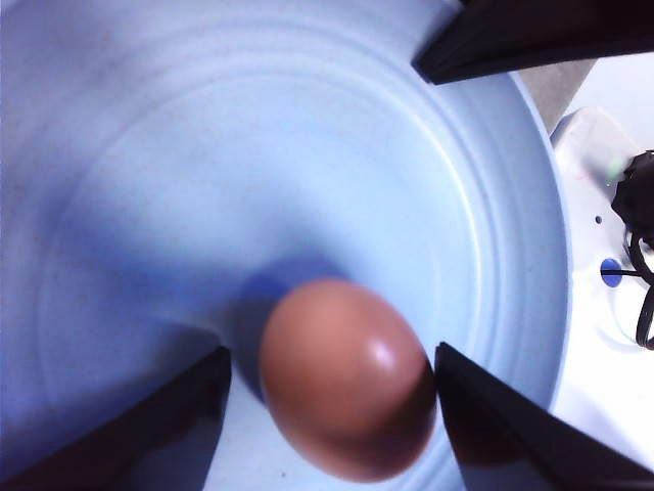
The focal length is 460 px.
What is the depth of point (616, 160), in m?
0.347
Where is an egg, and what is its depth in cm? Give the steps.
Pixel: (348, 386)
Edge pixels: (272, 418), (421, 343)
Apparent size = √((421 - 272)² + (418 - 343)²) = 167 px
True size ≈ 4.2 cm
Depth = focal length × true size / apparent size = 460 × 4.2 / 167 = 11.6 cm
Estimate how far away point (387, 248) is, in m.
0.163
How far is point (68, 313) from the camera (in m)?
0.117
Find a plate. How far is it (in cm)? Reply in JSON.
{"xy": [209, 155], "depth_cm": 13.5}
